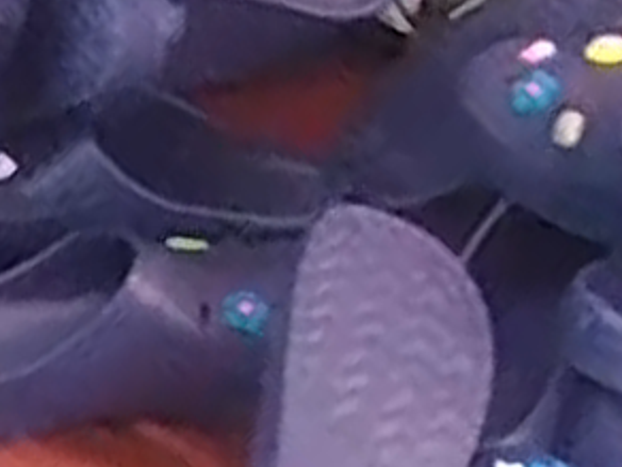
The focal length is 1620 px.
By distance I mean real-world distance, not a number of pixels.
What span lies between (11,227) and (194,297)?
162mm

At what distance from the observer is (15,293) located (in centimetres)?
91.6

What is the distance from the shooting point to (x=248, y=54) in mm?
1089

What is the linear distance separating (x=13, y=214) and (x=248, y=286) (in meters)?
0.175

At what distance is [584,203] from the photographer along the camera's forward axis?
855 mm

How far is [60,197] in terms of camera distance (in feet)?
3.280

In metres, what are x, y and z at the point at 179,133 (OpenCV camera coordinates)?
(-0.085, -0.065, 1.062)

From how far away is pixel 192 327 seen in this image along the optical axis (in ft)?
2.938

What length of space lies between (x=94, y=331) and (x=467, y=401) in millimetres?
215

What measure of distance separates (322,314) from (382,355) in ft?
0.120

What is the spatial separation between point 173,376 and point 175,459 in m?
0.047

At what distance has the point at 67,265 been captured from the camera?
91.3cm

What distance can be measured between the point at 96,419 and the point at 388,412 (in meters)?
0.201

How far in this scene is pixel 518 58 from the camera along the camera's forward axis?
0.898m

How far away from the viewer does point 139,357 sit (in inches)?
35.55

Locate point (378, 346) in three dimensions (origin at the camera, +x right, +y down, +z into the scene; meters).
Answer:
(0.034, 0.057, 0.815)

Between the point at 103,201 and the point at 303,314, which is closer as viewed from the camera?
the point at 303,314

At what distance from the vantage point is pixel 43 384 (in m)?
0.910

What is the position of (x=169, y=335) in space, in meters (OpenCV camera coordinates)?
(-0.078, 0.057, 0.897)
